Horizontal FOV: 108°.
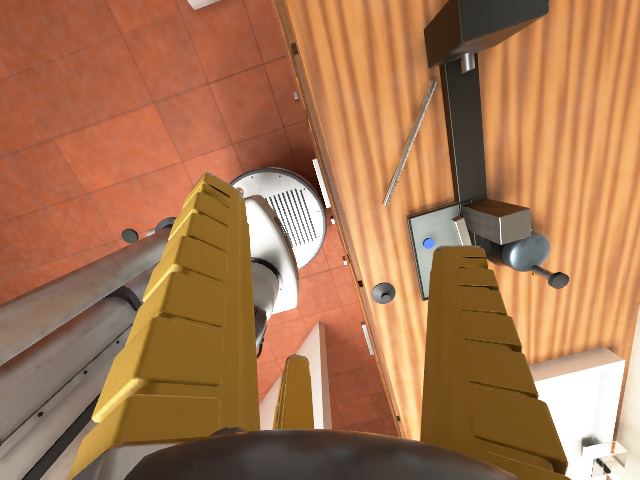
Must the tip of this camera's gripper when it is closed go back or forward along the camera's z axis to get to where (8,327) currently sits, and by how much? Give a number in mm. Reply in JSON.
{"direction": "forward", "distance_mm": 95}

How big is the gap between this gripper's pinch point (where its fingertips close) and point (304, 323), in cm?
166.6

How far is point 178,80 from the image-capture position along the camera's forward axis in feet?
3.904

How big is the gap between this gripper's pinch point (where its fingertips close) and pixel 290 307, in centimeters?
52.1

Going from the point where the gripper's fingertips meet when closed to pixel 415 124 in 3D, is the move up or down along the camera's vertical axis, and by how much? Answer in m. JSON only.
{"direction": "up", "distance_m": 0.247}

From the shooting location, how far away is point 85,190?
4.417ft

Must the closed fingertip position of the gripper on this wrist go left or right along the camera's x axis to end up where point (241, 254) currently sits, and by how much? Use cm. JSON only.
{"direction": "left", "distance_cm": 2.9}

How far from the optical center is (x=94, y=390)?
35.1 cm

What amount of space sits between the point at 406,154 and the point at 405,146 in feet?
0.051

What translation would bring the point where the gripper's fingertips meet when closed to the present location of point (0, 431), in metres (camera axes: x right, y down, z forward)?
(-0.351, 0.186, 0.122)

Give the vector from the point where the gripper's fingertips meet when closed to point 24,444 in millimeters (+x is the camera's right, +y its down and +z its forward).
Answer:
(-342, 212, 136)

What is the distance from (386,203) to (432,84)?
9.03 inches

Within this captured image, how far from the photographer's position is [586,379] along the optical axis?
0.677m

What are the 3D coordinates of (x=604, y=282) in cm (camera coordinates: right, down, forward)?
(73.0, 10.9, 60.2)

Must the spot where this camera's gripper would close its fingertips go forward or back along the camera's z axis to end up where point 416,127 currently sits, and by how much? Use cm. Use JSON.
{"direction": "forward", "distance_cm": 32.2}

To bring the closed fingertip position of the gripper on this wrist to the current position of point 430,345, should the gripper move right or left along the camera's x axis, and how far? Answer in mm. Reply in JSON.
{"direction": "right", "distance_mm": 32}

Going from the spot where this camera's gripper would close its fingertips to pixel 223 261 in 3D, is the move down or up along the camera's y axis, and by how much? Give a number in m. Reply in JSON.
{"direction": "up", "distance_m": 0.017}

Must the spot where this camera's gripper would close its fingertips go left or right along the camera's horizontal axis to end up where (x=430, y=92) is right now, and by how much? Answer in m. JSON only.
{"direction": "right", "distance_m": 0.204}

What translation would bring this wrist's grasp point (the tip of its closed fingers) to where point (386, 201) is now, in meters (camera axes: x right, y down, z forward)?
(0.140, -0.105, 0.366)
